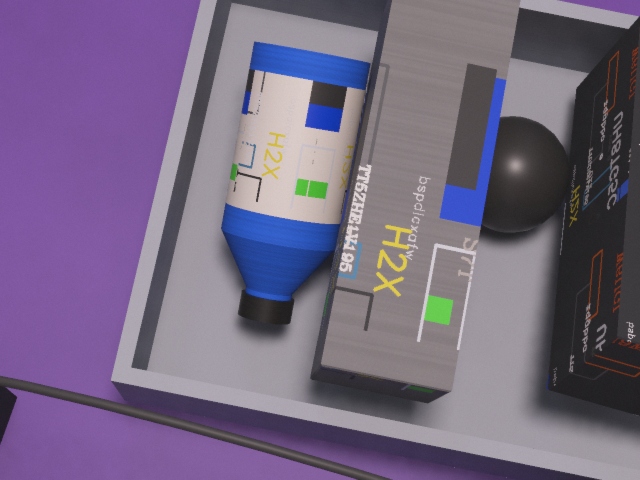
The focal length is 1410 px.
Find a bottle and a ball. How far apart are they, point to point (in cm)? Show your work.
Bottle: pixel (290, 171), depth ≈ 74.6 cm
Ball: pixel (524, 176), depth ≈ 77.5 cm
Difference in the image plane ≈ 12.8 cm
Depth difference = 77.5 − 74.6 = 2.9 cm
Straight-line distance = √(difference in the image plane² + depth difference²) = √(12.8² + 2.9²) = 13.1 cm
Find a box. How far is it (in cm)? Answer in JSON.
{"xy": [416, 198], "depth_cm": 71.2}
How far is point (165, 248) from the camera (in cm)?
77.9
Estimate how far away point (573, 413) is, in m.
0.809
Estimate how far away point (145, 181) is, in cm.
83.7
